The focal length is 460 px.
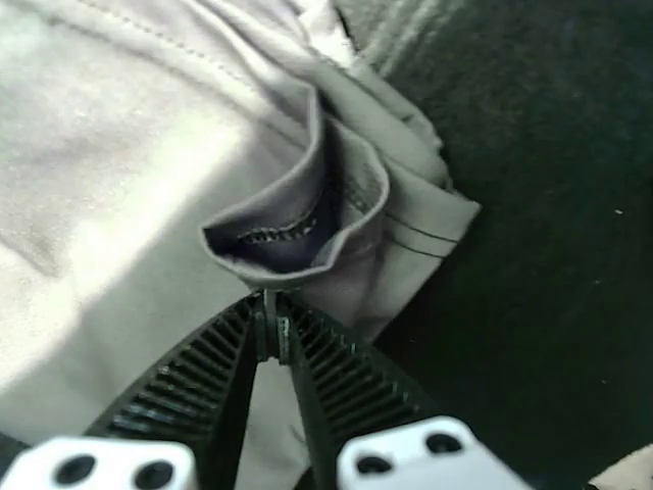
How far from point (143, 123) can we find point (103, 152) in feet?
0.053

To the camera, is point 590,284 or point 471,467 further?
point 590,284

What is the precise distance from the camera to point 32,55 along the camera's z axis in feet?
0.464

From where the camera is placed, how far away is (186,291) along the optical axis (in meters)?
0.157

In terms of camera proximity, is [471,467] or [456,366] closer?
[471,467]

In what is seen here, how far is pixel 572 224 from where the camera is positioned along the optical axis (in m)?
0.162

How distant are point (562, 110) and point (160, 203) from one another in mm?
133

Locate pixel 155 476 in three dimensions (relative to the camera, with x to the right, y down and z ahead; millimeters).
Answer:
(-25, 37, 72)

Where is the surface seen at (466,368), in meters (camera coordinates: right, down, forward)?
(0.058, 0.050, 0.179)

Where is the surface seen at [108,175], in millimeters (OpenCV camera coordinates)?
(-66, -20, 150)

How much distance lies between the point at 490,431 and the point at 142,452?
15.6 centimetres

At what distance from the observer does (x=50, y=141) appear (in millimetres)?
147

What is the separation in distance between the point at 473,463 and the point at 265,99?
0.111 metres

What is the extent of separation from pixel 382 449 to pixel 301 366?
33 mm

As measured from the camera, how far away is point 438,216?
0.146m

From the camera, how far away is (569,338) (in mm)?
175

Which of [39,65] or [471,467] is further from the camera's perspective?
[39,65]

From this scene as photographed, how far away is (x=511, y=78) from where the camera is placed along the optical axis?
0.483 feet

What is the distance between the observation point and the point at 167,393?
0.301 feet

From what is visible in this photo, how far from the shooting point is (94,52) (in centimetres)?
14.1

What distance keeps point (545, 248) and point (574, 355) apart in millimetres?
46
